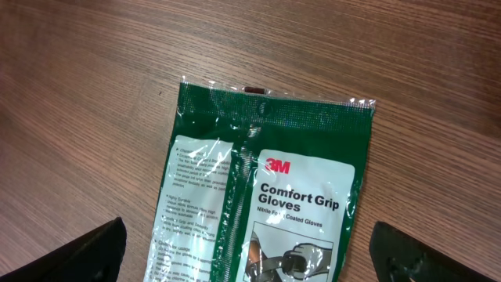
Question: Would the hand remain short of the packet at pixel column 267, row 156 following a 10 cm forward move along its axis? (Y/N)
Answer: N

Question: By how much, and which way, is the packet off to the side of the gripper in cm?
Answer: 1.2 right

